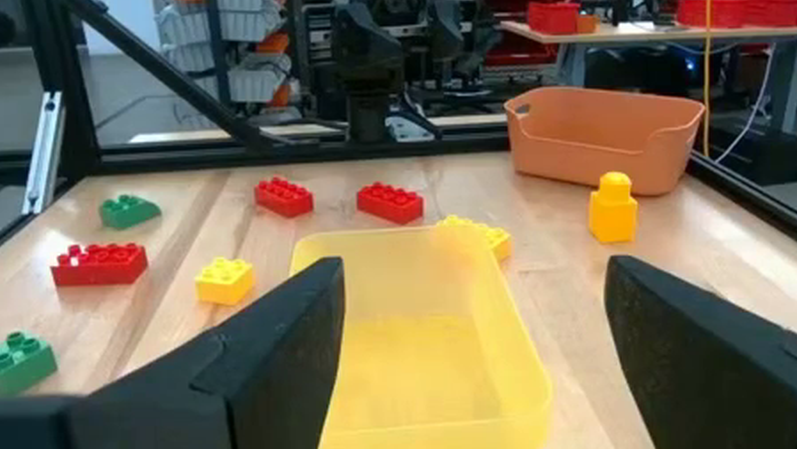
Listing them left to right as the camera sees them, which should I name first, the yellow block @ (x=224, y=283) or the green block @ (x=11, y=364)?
the green block
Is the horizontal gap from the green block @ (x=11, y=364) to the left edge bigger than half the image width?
no
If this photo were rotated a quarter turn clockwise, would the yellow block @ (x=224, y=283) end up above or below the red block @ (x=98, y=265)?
below
